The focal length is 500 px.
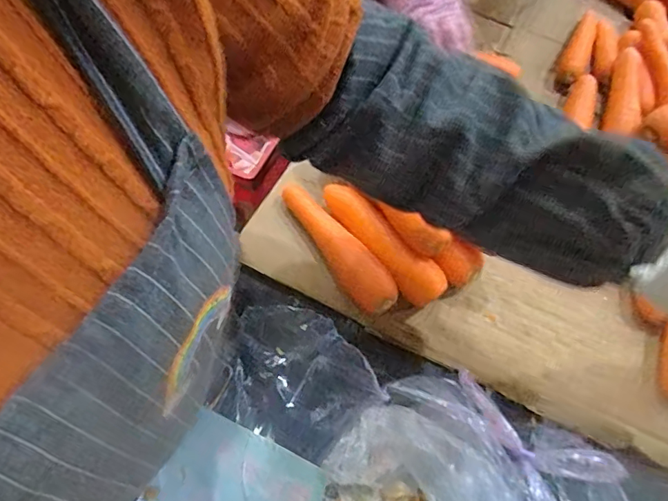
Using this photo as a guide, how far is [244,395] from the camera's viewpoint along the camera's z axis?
16.99 inches

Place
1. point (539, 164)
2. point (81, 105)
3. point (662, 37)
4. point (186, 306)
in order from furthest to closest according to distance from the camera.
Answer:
1. point (662, 37)
2. point (539, 164)
3. point (186, 306)
4. point (81, 105)

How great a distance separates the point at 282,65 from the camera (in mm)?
262

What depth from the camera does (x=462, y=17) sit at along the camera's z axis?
0.572 meters

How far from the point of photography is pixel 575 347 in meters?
0.454

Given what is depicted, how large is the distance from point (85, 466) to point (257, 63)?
200mm

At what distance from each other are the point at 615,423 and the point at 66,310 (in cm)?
43.7

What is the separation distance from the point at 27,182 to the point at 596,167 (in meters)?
0.274

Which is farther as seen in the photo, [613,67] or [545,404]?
[613,67]

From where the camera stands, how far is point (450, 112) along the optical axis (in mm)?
293

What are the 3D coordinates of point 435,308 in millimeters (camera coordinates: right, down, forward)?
(97, 55, 475)

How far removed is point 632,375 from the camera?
0.443m

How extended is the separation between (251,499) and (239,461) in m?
0.031

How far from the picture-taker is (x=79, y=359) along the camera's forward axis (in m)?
0.181

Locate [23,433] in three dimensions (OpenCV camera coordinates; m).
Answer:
(-0.106, 0.063, 0.172)

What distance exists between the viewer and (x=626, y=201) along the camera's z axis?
281 mm

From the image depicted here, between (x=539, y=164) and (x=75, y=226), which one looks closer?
(x=75, y=226)

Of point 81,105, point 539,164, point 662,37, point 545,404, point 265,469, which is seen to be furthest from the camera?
point 662,37

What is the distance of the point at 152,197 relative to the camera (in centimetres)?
19.8

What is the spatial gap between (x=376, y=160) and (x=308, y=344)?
20.2cm

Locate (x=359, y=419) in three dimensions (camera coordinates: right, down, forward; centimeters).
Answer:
(1.9, 12.6, 37.2)

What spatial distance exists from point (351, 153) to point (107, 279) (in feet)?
0.568

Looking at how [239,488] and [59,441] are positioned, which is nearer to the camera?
[59,441]
